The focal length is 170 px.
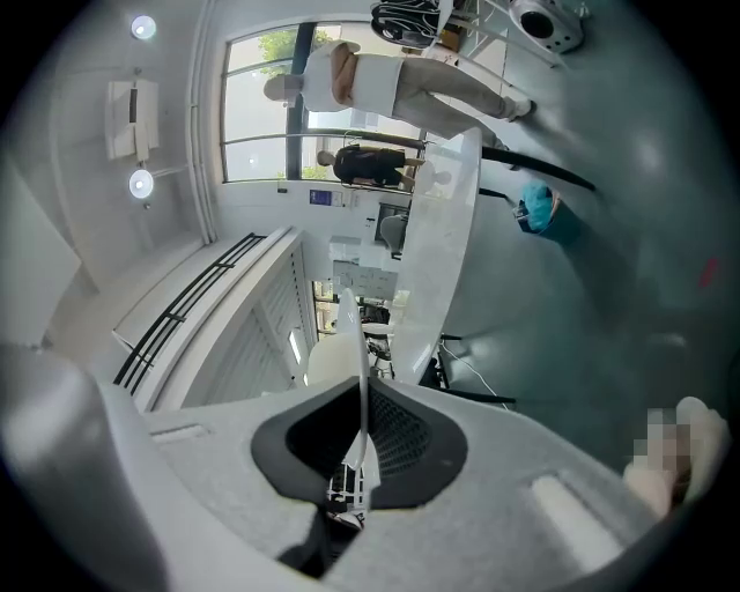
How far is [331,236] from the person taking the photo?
378.3 centimetres

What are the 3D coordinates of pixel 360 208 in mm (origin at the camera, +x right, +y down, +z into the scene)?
(-160, -1772, 3353)

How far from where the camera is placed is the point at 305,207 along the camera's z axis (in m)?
3.360

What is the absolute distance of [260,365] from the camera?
9.574 feet

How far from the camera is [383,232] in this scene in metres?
2.131

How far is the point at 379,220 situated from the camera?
3.382 m

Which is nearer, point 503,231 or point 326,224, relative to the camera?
point 503,231

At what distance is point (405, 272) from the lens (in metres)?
1.026

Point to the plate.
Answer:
[349,348]

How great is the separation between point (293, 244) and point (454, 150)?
3.402 m

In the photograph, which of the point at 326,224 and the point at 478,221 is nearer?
the point at 478,221

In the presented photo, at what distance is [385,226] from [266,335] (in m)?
2.871

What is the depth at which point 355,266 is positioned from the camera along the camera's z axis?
149.64 inches

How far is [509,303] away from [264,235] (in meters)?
4.661

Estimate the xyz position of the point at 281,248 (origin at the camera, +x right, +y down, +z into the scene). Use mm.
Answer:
(-1587, -866, 2955)

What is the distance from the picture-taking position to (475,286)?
122.5 centimetres

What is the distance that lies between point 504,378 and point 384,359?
425.7 centimetres
